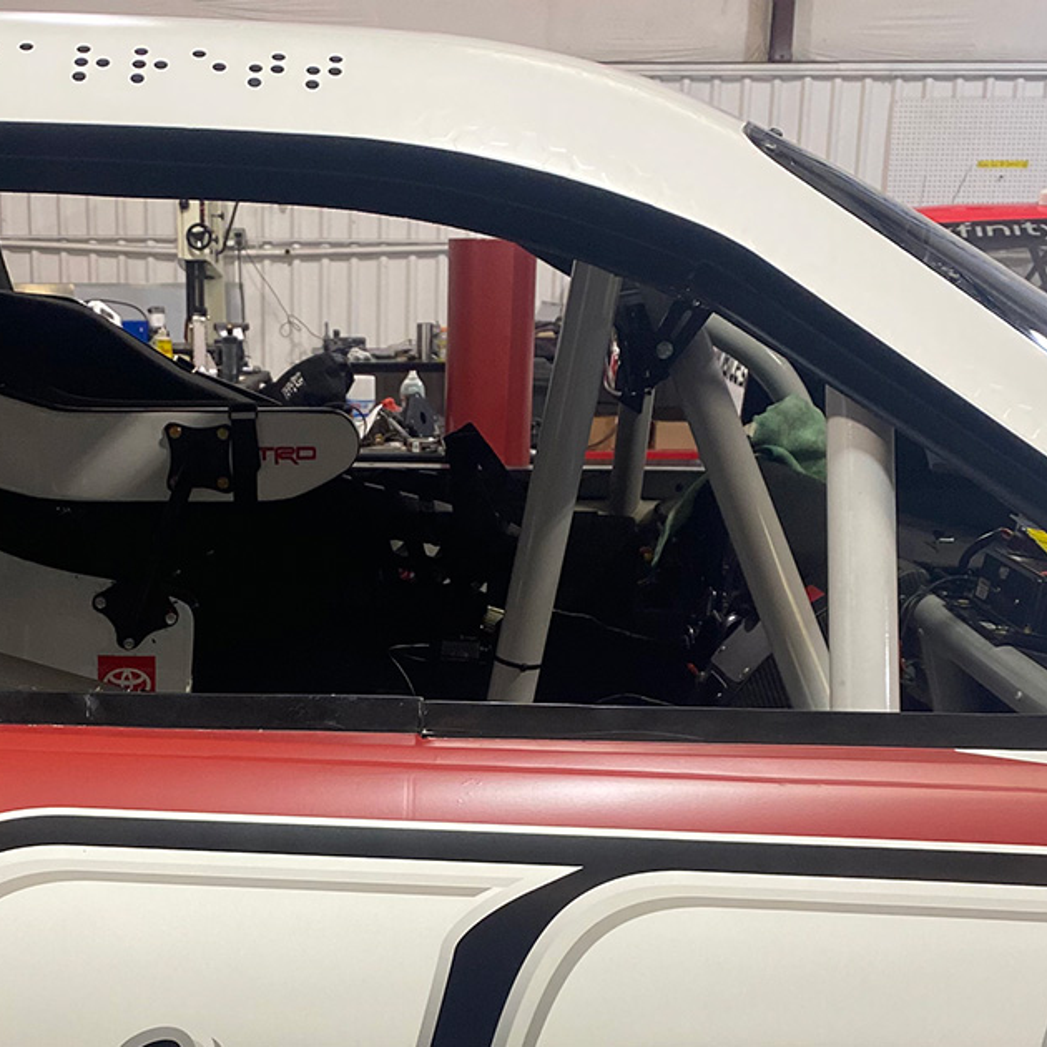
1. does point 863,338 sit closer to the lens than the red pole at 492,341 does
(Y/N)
Y
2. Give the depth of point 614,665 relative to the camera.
Somewhere near 159.2 centimetres.
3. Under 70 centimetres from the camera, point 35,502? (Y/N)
N
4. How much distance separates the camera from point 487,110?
Somewhere near 89.8 centimetres.
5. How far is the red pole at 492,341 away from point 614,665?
approx 235.4 centimetres
